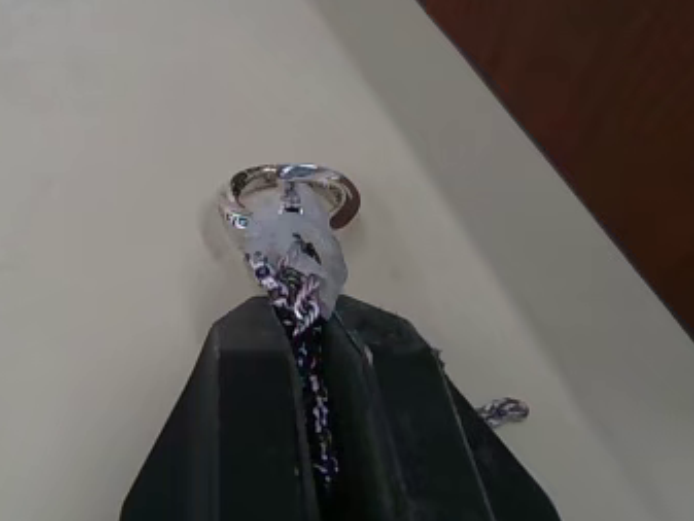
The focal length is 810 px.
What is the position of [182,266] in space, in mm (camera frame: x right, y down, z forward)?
(-23, 1, 112)

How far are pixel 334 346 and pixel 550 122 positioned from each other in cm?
6.9

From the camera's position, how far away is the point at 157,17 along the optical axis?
0.149 m

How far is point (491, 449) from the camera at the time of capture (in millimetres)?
74

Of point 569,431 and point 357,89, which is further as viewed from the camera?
point 357,89

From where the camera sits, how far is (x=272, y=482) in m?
0.063

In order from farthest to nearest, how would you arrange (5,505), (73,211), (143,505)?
(73,211) → (5,505) → (143,505)

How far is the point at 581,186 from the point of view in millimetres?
134

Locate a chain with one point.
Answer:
[297, 301]

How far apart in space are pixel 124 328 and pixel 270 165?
0.110 feet

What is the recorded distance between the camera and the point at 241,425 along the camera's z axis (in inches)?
2.65

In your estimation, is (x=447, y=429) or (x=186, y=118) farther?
(x=186, y=118)

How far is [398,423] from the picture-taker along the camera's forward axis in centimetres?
7.1

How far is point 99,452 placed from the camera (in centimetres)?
9.2

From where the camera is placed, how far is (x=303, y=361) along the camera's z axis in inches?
3.54

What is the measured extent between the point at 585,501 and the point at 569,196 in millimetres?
52

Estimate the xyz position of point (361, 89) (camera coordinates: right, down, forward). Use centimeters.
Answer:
(0.2, -3.0, 14.4)

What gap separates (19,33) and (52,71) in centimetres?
1.3
